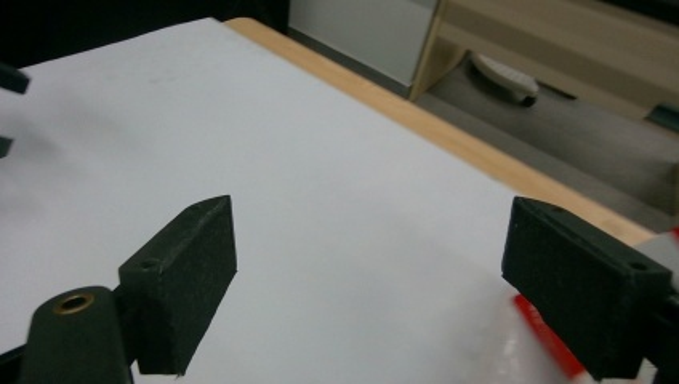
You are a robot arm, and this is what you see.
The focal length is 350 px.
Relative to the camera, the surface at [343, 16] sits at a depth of 1.575 m.
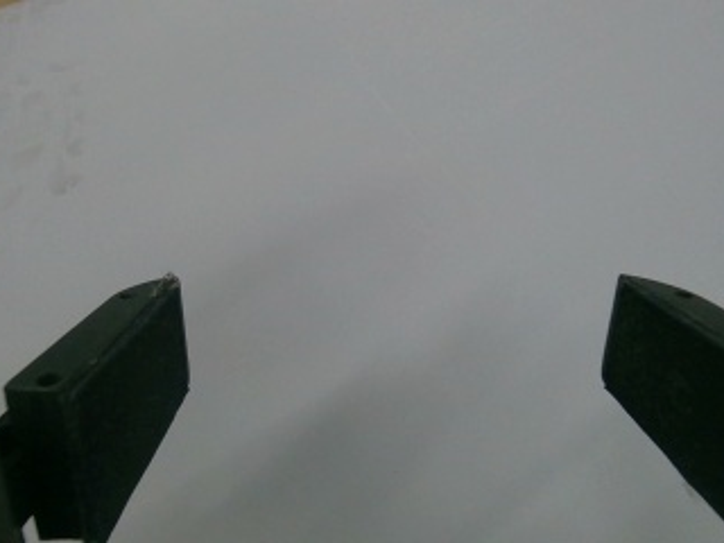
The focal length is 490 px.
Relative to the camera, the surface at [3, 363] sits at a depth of 0.153 m.
